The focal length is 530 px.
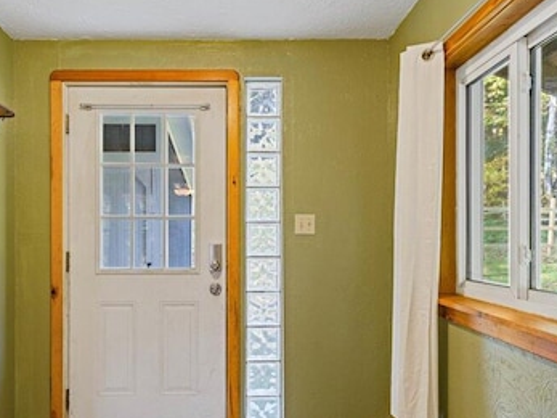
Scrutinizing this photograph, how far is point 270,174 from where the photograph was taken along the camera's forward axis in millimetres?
2967

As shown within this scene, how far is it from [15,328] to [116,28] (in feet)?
5.50

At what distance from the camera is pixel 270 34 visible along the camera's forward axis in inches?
112

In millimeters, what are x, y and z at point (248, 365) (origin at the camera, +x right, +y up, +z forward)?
(-173, -868, 2938)

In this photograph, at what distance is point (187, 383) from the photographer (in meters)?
2.87

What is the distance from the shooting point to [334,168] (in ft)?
9.64

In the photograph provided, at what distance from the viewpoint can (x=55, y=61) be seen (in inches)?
112

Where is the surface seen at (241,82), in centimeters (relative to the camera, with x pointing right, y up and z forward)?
(-21, 68, 291)

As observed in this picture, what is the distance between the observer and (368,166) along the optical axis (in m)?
2.95

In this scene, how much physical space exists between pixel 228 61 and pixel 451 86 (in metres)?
1.20

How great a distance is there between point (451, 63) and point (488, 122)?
311 millimetres

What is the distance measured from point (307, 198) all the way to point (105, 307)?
126cm

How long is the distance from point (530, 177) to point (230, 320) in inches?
66.4

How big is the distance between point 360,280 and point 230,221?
779 millimetres

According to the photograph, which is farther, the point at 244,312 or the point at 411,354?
the point at 244,312

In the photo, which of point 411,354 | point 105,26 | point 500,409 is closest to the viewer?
point 500,409

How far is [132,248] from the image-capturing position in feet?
9.42

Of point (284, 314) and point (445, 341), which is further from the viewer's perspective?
point (284, 314)

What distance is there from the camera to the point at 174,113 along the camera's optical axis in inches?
114

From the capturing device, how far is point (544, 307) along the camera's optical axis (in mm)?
1654

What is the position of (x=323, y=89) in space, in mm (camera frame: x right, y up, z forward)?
(239, 650, 2939)

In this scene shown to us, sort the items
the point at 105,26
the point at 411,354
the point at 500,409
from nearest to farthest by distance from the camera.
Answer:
the point at 500,409
the point at 411,354
the point at 105,26

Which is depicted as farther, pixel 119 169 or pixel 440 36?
pixel 119 169
